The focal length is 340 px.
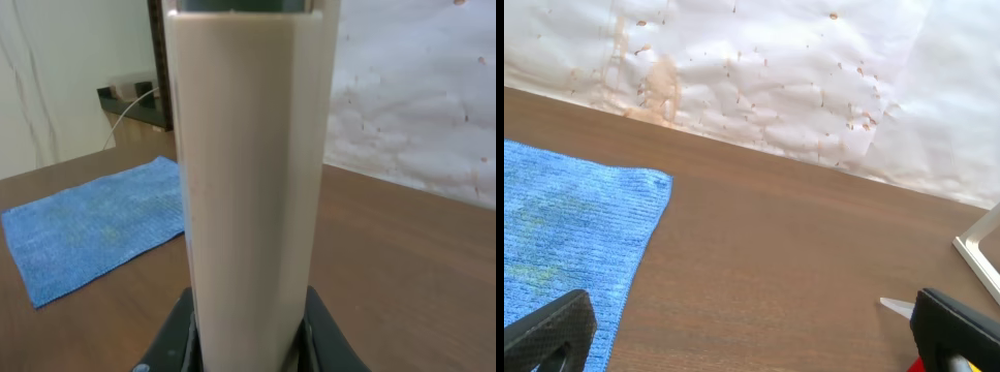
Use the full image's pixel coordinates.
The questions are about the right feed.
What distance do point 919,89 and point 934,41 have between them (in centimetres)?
7.8

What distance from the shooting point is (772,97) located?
0.596 meters

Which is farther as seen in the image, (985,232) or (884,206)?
(884,206)

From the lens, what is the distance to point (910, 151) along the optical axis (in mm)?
649

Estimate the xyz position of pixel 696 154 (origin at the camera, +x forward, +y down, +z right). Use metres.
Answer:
(0.551, -0.052, -0.091)

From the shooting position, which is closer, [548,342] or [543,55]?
[548,342]

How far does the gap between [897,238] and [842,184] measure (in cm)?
14.9

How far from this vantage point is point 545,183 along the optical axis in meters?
0.377

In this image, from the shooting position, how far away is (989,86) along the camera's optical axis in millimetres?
599

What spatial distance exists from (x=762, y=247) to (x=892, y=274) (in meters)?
0.172

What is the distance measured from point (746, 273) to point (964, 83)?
52.5 cm

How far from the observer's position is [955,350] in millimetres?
73

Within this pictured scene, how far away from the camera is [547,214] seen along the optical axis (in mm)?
338

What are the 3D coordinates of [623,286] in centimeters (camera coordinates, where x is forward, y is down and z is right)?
(29.1, 8.9, -11.3)

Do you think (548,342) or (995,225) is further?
(995,225)

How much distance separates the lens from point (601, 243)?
1.071 feet

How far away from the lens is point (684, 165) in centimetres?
50.9
